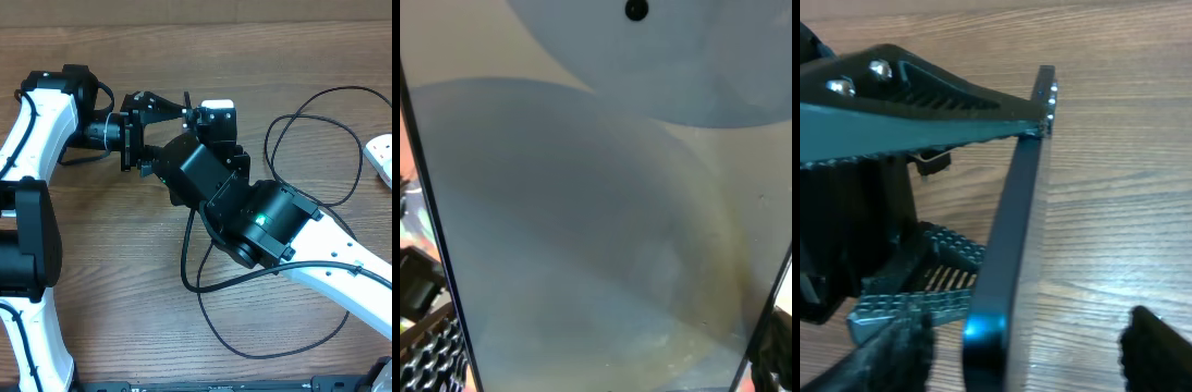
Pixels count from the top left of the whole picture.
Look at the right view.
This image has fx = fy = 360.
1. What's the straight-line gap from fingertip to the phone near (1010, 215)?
approx. 3.3 cm
